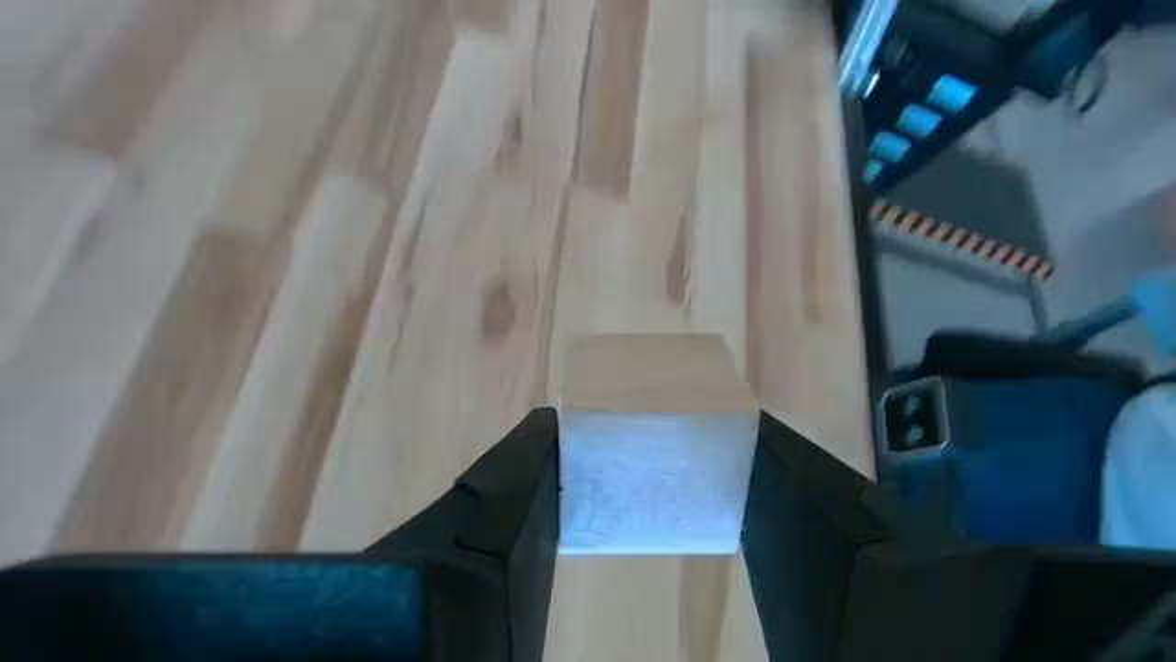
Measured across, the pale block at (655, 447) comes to 30 mm.
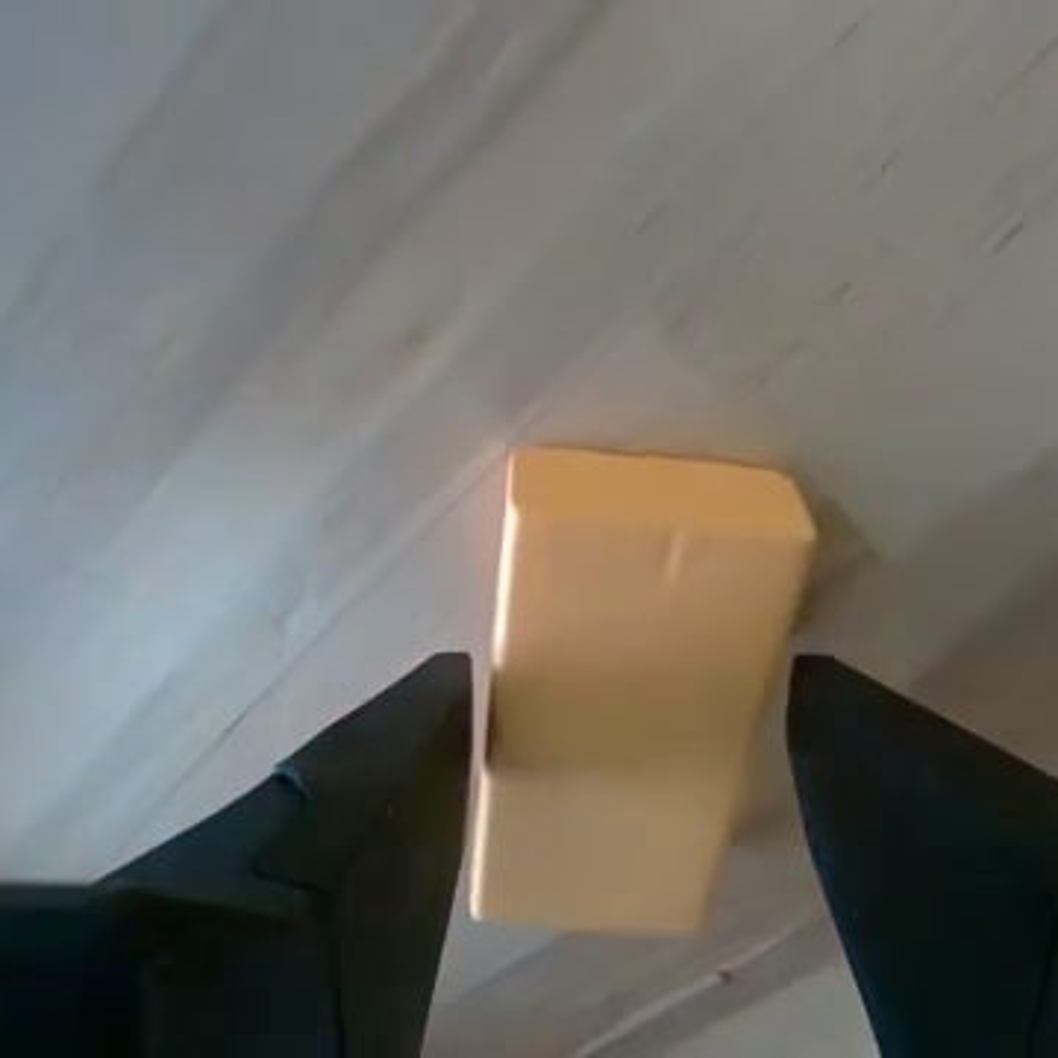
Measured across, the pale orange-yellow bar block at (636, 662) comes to 29 mm.
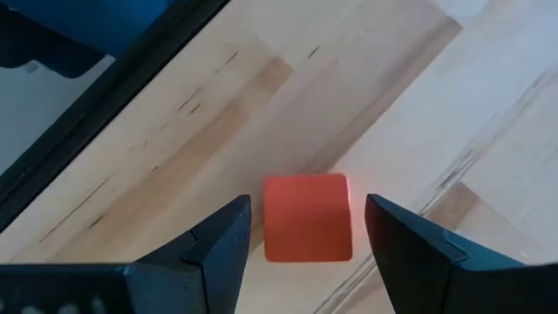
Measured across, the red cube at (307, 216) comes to 31 mm.
